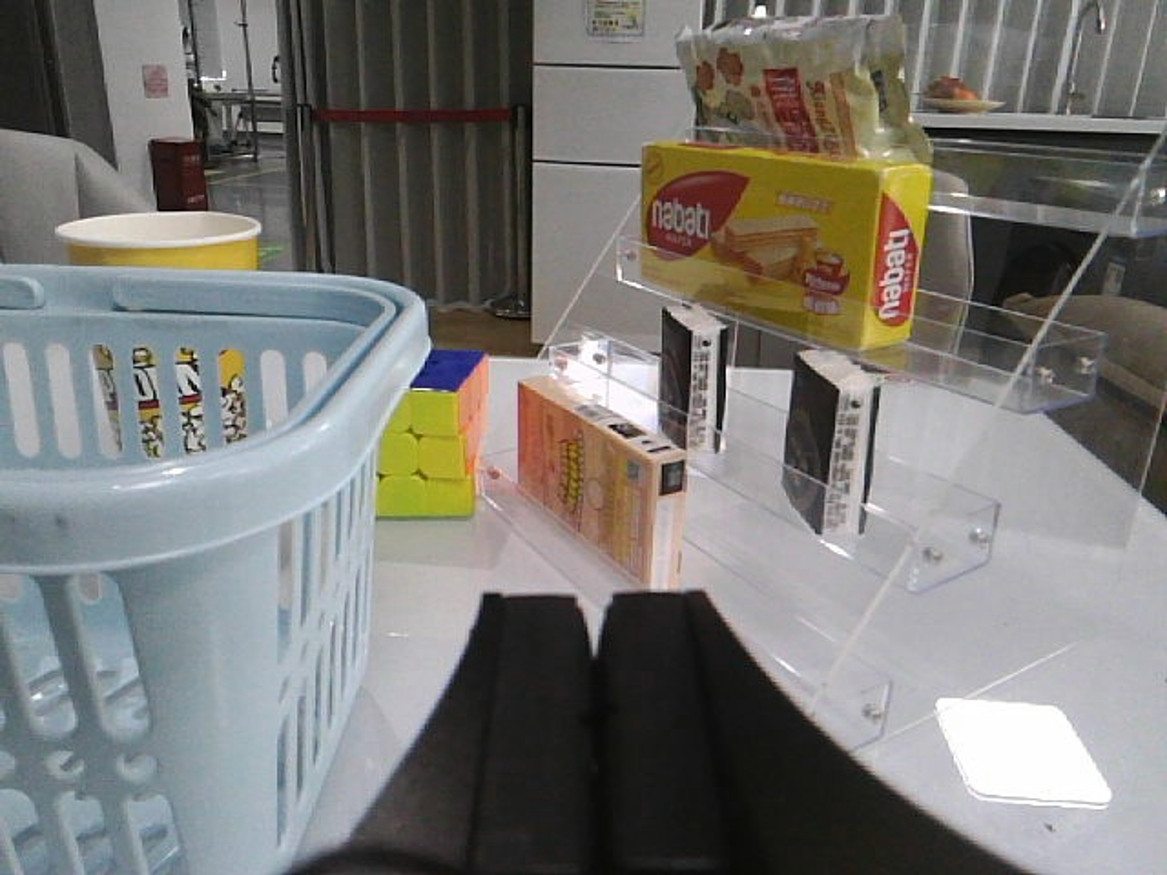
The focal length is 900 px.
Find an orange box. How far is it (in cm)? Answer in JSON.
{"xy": [593, 476], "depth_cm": 52.2}
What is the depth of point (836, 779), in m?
0.079
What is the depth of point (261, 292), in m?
0.397
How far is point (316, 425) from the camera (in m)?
0.235
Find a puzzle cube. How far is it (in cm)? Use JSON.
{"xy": [431, 436], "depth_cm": 56.0}
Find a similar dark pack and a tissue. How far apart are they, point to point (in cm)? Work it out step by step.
Similar dark pack: pixel (690, 380), depth ≈ 48.9 cm
Tissue: pixel (830, 443), depth ≈ 40.5 cm
Offset in the image plane ≈ 6.1 cm
Depth offset = 48.9 - 40.5 = 8.4 cm
Total distance = √(offset in the image plane² + depth offset²) = √(6.1² + 8.4²) = 10.4 cm
